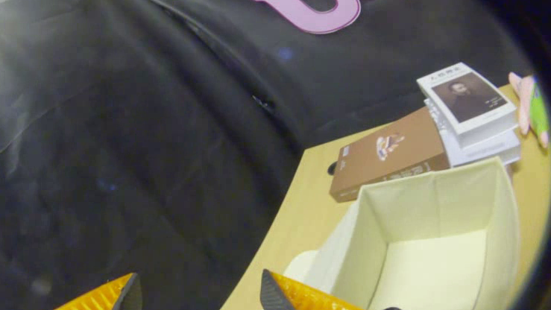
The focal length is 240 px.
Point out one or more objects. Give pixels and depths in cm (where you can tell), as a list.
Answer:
- brown book [386,153]: 49.6 cm
- cream fabric storage box [502,232]
- wooden table [293,232]: 58.6 cm

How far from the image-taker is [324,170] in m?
0.710

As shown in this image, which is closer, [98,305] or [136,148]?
[98,305]

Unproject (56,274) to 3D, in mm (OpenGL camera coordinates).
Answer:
(-459, -299, -307)

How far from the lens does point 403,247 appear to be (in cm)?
34.2

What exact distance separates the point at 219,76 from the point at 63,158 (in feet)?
1.912

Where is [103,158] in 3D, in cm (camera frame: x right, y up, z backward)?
(-40.6, 0.0, -48.1)

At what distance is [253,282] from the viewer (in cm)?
51.2

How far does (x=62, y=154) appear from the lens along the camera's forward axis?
1.346 feet

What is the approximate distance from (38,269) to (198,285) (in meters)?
0.418

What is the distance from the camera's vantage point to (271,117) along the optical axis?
0.937m

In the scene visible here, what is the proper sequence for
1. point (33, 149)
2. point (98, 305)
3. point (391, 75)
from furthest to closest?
point (391, 75), point (33, 149), point (98, 305)

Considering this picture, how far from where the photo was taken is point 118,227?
1.488ft

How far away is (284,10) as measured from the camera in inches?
27.84

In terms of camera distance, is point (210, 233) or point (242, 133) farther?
point (242, 133)

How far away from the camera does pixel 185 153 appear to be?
0.636 meters

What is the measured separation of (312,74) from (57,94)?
0.826 m

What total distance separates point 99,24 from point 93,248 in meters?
0.810
